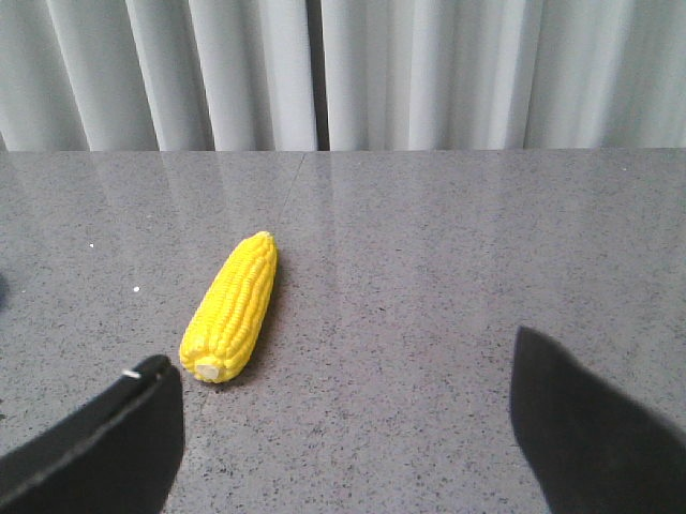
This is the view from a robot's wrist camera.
> Do you know how wide the corn at column 222, row 331 is? Give it in centimeters.
4.8 cm
